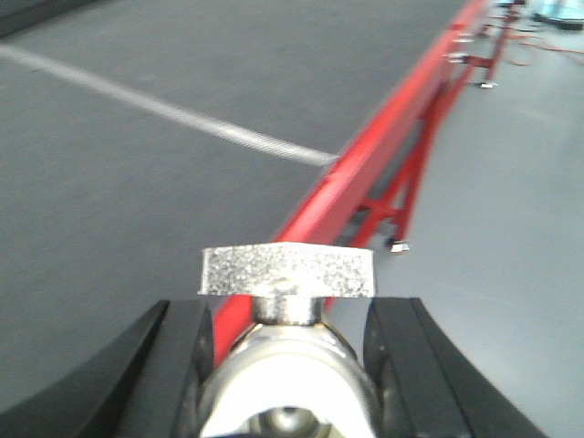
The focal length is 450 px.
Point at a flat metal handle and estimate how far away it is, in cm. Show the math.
Position in the image: (287, 270)
Opposite edges: (201, 283), (374, 283)
Span in pixels = 374 - 201 = 173 px
True span ~ 4.6 cm
Distance from the camera = focal length * true span / span in pixels = 450 * 4.6 / 173 = 12.0 cm
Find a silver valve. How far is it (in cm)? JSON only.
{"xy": [287, 374], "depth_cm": 9.5}
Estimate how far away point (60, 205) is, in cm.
57.4
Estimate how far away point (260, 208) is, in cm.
55.9
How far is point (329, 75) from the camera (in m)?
0.841
